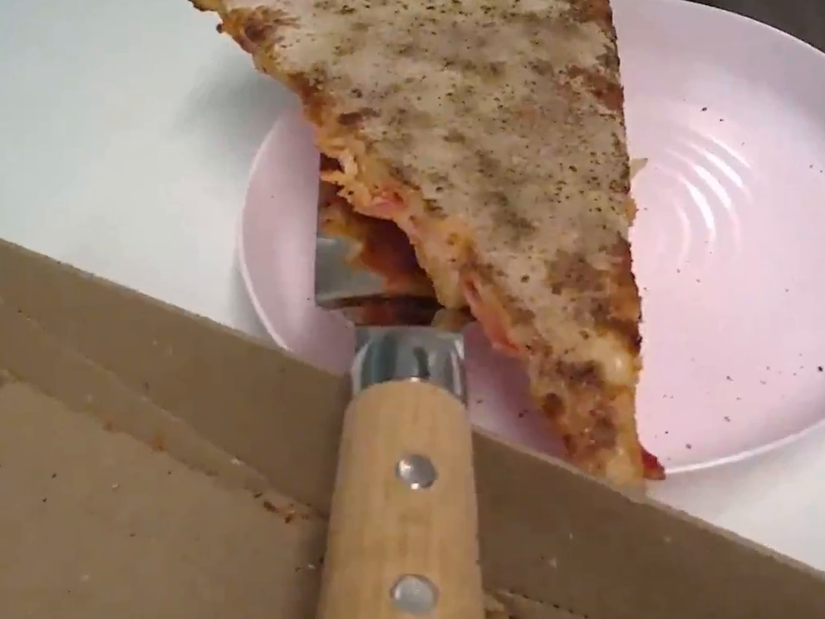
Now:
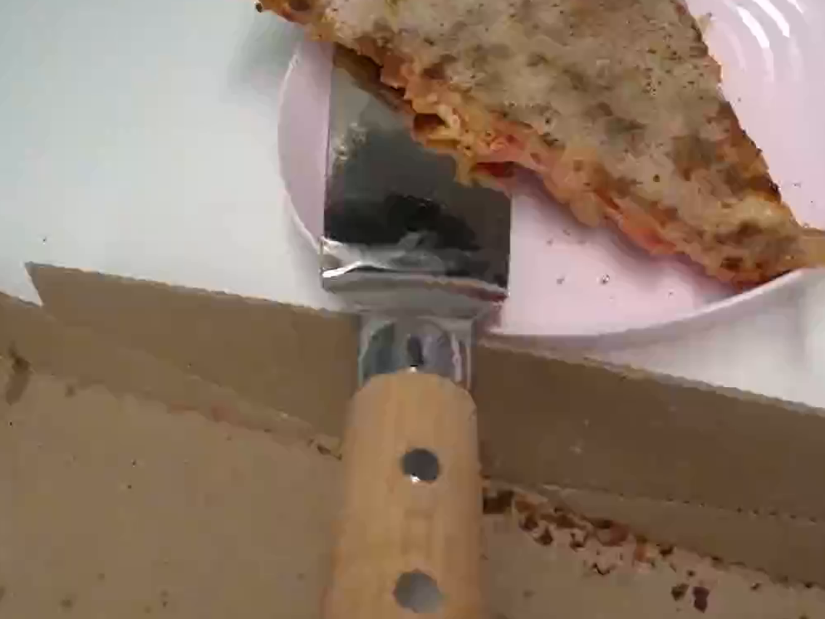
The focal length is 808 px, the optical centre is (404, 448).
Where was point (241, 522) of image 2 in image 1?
[159, 567]
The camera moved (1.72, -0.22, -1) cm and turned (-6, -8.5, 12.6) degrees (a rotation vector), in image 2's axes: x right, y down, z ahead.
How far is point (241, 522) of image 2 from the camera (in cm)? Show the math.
Match in image 1: (159, 567)
Lens distortion: small
With the camera's turn undone = (159, 567) rotated by (6, 8.5, -12.6) degrees = (308, 515)
Shift in x = 308 - 241 = 67 px
Pixels from centre = 308 - 404 = -96 px
Depth = (focal length · move right - pixels from centre · move ahead) / shift = (808 · 1.72 - (-96) · (-1)) / 67 = (1389.76 - 96) / 67 = 1293.76 / 67 = 19.3 cm
